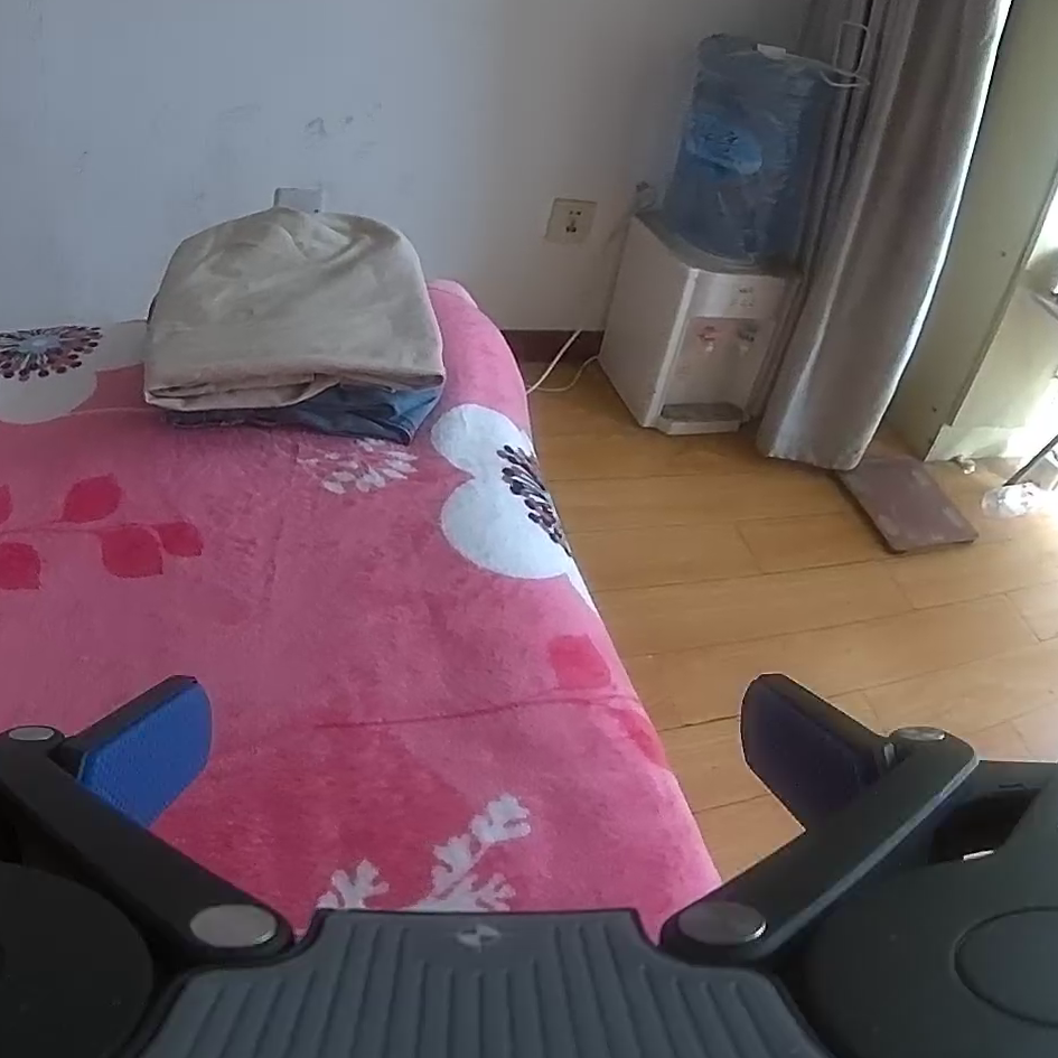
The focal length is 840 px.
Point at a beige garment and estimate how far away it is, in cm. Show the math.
Location: (277, 305)
Opposite edges: (149, 323), (426, 289)
Apparent size = sqrt((426 - 149)**2 + (323 - 289)**2) = 279 px
True size ~ 22.1 cm
Distance = focal length * true size / apparent size = 840 * 22.1 / 279 = 66.5 cm
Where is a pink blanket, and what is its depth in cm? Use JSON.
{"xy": [432, 730], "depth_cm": 45.6}
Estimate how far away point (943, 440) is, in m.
1.69
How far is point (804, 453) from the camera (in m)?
1.62
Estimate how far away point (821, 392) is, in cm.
152.9
